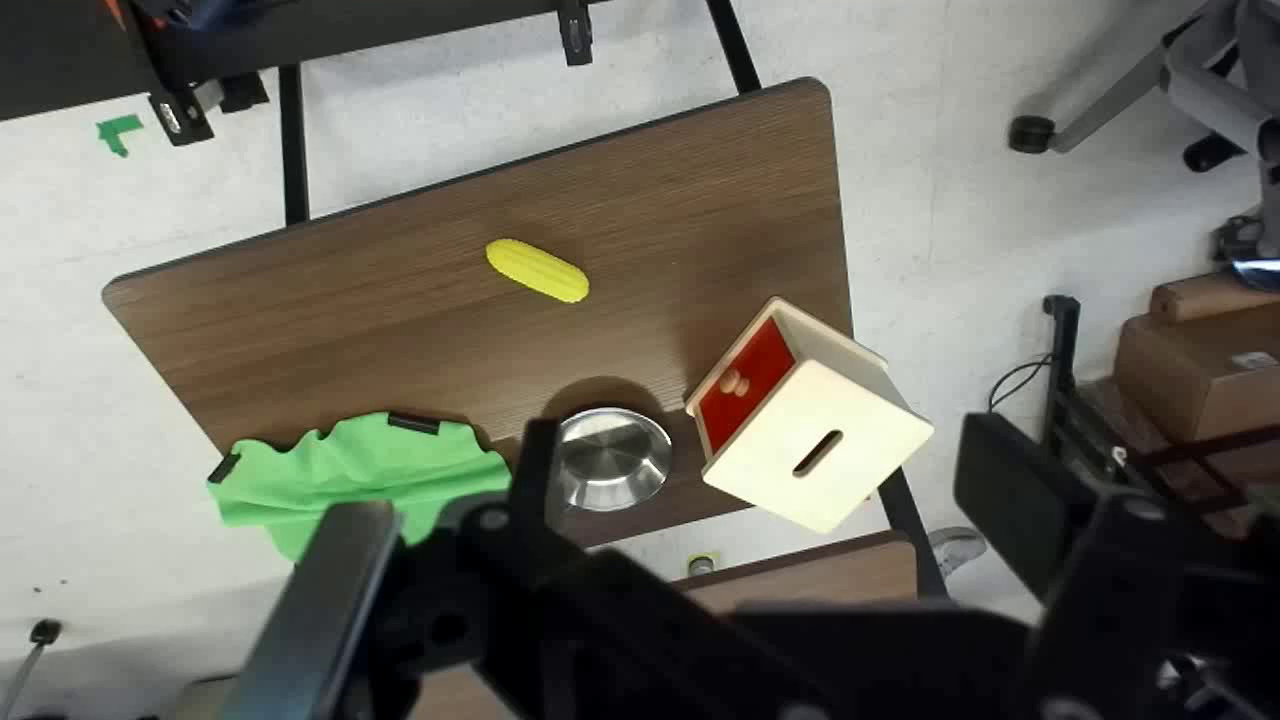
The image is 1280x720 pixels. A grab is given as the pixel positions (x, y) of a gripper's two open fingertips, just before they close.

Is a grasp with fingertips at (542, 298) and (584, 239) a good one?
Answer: Yes

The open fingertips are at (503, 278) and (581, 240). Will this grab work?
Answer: Yes

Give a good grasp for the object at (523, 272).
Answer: [[508, 282], [554, 226]]

